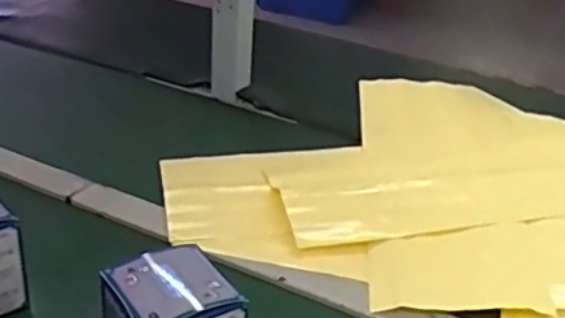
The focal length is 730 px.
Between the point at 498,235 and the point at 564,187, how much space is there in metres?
0.126

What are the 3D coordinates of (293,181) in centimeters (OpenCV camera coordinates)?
(1.2, 2.5, 82.6)

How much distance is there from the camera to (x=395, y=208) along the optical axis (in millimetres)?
777

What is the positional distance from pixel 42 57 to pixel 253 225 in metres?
0.508

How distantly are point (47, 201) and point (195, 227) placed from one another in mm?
171

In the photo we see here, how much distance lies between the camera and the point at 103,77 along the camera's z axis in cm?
109.2

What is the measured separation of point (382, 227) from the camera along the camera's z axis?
75.4cm

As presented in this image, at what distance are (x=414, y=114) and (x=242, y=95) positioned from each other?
0.773 ft

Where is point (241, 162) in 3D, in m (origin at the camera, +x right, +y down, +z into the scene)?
(-0.050, 0.005, 0.891)

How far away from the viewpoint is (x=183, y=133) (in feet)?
3.860

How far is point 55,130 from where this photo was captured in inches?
47.89

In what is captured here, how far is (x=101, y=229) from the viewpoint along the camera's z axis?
0.795 metres

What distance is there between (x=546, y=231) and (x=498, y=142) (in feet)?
0.573

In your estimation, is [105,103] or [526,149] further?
[105,103]

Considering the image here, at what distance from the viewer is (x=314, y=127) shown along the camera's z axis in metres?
1.097

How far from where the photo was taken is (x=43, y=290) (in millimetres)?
825

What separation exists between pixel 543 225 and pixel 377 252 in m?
0.183

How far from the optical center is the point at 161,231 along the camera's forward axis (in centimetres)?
76.4

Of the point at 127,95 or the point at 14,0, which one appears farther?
the point at 14,0

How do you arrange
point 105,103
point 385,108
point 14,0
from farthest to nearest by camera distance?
point 14,0, point 105,103, point 385,108

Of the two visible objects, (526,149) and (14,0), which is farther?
(14,0)

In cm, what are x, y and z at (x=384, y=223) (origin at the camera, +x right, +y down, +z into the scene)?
(10.5, 6.7, 75.8)

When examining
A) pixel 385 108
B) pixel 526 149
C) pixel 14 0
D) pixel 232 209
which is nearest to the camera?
pixel 232 209
